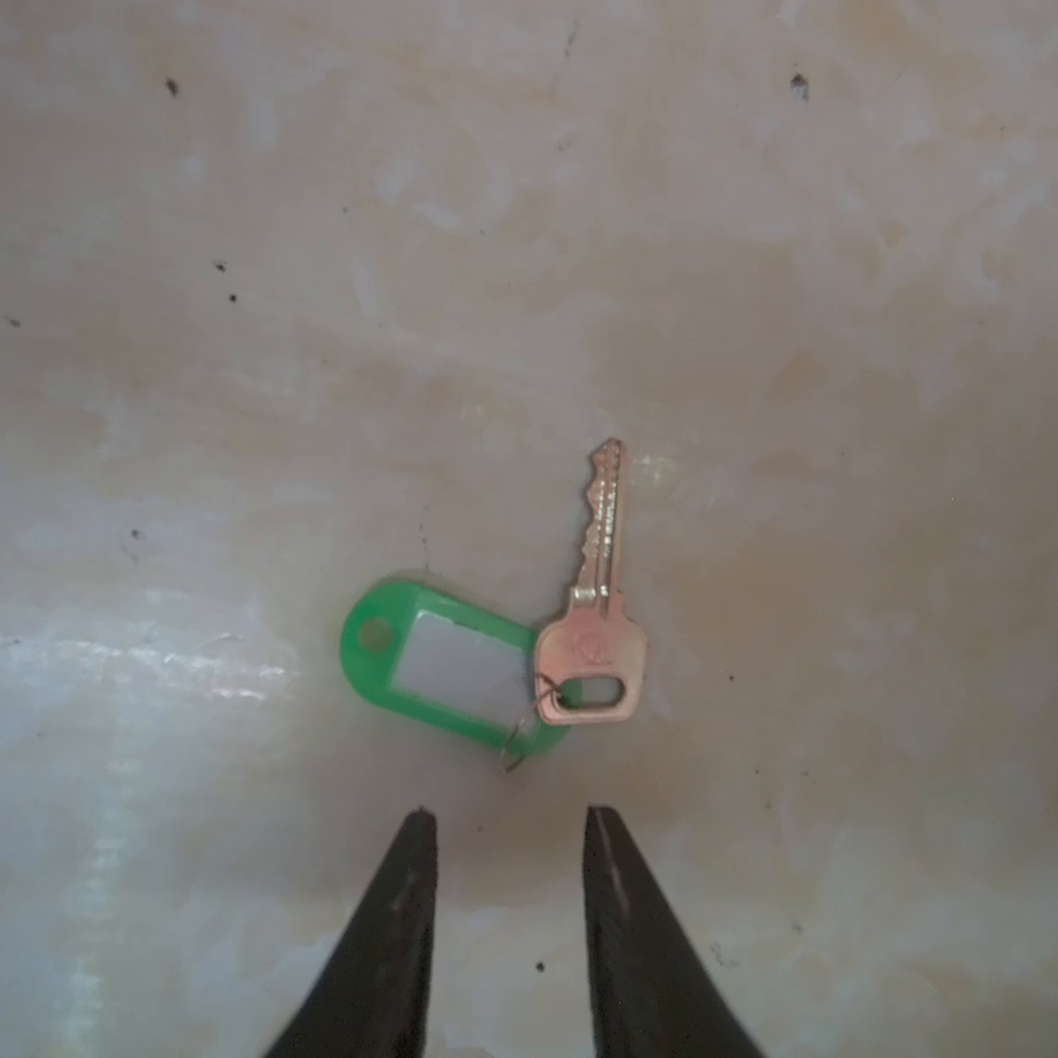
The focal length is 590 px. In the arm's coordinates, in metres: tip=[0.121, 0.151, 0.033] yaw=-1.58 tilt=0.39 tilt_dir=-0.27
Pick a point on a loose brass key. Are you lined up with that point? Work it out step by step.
Loose brass key: pixel (598, 587)
Where the gripper would land: (489, 758)
Gap right in the picture ≈ 0.023 m
Gap up in the picture ≈ 0.032 m
Picture right, in the arm's axes = (cos(yaw), sin(yaw)) = (cos(-1.58), sin(-1.58)) = (-0.009, -1.000)
Picture up, in the arm's axes = (-sin(yaw), cos(yaw)) = (1.000, -0.009)
Move = gap right × picture right + gap up × picture up = 0.023 × (-0.009, -1.000) + 0.032 × (1.000, -0.009) = (0.032, -0.023) m
Goal = tip + move = (0.121, 0.151) + (0.032, -0.023) = (0.153, 0.128) m
Length of the move = √(0.032² + (-0.023)²) = 0.039 m
Lined up (within 0.02 m)? 0.039 ≥ 0.02, so no
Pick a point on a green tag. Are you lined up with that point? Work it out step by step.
Green tag: pixel (441, 673)
Where the gripper would land: (489, 758)
Gap right in the picture ≈ -0.009 m
Gap up in the picture ≈ 0.018 m
Picture right, in the arm's axes = (cos(yaw), sin(yaw)) = (cos(-1.58), sin(-1.58)) = (-0.009, -1.000)
Picture up, in the arm's axes = (-sin(yaw), cos(yaw)) = (1.000, -0.009)
Move = gap right × picture right + gap up × picture up = -0.009 × (-0.009, -1.000) + 0.018 × (1.000, -0.009) = (0.018, 0.009) m
Goal = tip + move = (0.121, 0.151) + (0.018, 0.009) = (0.139, 0.160) m
Length of the move = √(0.018² + 0.009²) = 0.02012 m
Lined up (within 0.02 m)? 0.02012 ≥ 0.02, so no
